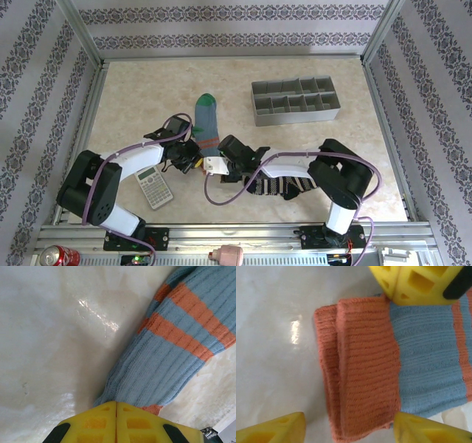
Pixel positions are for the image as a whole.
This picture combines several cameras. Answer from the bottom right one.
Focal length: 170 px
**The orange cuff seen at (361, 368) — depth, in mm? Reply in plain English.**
From the viewpoint of this photo, the orange cuff seen at (361, 368) is 93 mm away.

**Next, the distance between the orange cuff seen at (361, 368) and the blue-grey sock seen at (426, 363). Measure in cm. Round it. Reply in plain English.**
The direct distance between the orange cuff seen at (361, 368) and the blue-grey sock seen at (426, 363) works out to 5 cm.

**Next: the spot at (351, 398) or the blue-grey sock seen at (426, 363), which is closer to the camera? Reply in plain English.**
Of the spot at (351, 398) and the blue-grey sock seen at (426, 363), nearest the camera position is the spot at (351, 398).

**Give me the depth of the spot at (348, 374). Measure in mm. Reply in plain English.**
From where the picture was taken, the spot at (348, 374) is about 91 mm away.

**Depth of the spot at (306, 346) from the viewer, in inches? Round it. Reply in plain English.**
The spot at (306, 346) is at a depth of 4 in.

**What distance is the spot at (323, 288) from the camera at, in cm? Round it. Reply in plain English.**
The distance between the lens and the spot at (323, 288) is 10 cm.

